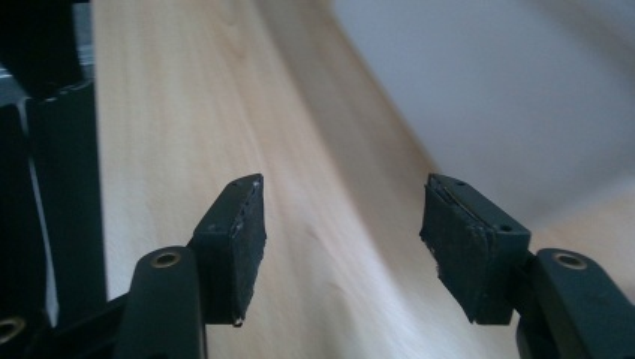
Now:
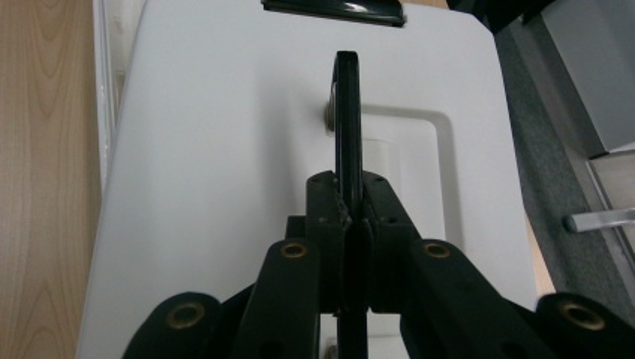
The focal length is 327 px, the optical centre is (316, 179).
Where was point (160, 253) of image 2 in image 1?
out of view
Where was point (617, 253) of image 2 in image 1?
out of view
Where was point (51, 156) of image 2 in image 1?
[260, 92]
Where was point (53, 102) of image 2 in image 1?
[242, 44]
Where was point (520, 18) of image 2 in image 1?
out of view
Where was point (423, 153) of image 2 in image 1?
out of view
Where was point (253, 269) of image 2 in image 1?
out of view
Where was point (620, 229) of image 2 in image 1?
out of view
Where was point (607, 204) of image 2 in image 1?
out of view
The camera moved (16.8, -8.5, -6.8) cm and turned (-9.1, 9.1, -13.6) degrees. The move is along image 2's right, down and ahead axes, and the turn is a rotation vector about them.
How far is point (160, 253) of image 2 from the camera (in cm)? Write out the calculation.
Match in image 1: out of view, so can't triangulate
Depth by eye ≈ 12.7 cm
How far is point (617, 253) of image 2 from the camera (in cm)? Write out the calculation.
Match in image 1: out of view, so can't triangulate
Depth by eye ≈ 134.8 cm
